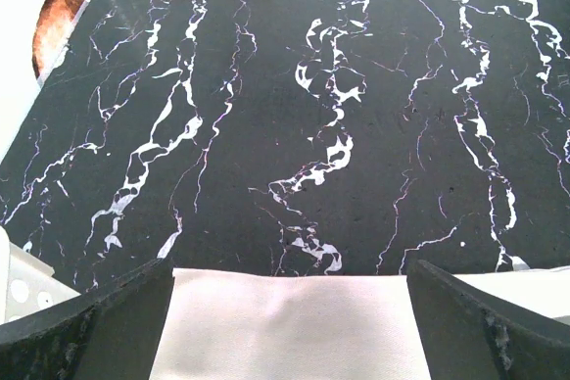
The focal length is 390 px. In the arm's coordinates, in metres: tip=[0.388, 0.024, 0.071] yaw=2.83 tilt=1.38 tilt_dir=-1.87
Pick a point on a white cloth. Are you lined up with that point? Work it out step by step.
White cloth: pixel (286, 364)
Going straight down, the gripper lands at: (299, 307)
Gap right in the image ≈ -0.006 m
Gap up in the image ≈ -0.027 m
Image right, in the arm's axes = (cos(yaw), sin(yaw)) = (cos(2.83), sin(2.83)) = (-0.952, 0.307)
Image up, in the arm's axes = (-sin(yaw), cos(yaw)) = (-0.307, -0.952)
Move = gap right × image right + gap up × image up = -0.006 × (-0.952, 0.307) + (-0.027) × (-0.307, -0.952) = (0.014, 0.024) m
New position = tip + move = (0.388, 0.024) + (0.014, 0.024) = (0.402, 0.048) m
Distance to move = √(0.014² + 0.024²) = 0.028 m
Lined up (within 0.02 m)? 0.028 ≥ 0.02, so no
